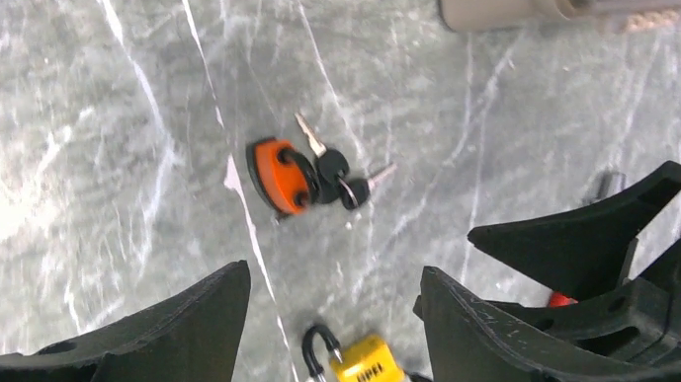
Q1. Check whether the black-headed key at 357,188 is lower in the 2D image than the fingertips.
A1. no

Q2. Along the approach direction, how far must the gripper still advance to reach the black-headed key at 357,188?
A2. 13.2 centimetres

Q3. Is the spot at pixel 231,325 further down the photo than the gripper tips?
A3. yes

